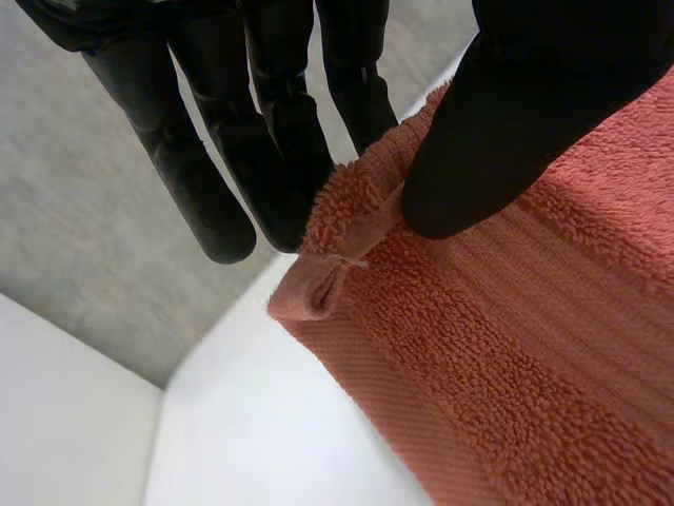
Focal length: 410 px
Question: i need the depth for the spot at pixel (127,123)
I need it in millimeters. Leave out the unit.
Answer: 489

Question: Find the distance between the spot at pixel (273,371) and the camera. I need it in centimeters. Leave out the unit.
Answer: 35.0

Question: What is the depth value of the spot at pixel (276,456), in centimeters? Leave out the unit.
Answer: 26.7

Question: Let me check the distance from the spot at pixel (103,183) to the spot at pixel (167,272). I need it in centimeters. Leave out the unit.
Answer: 13.3

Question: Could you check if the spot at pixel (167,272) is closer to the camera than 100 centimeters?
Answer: yes

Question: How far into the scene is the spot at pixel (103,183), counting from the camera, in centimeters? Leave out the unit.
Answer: 49.8

